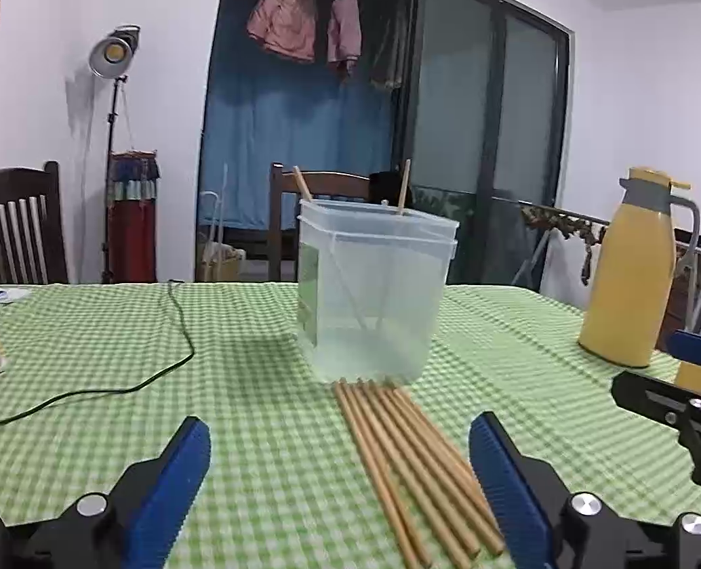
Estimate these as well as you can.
Q: Please report the distance between the lens and the spot at column 379, row 355. (Unit: cm) Answer in JSON.
A: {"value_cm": 42.7}
Q: camera to the spot at column 34, row 274 distance pls
(Unit: cm) Answer in JSON.
A: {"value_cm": 77.7}
Q: Can you measure the spot at column 302, row 406 to the spot at column 379, row 355, in cm? Answer in JSON.
A: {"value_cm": 10.2}
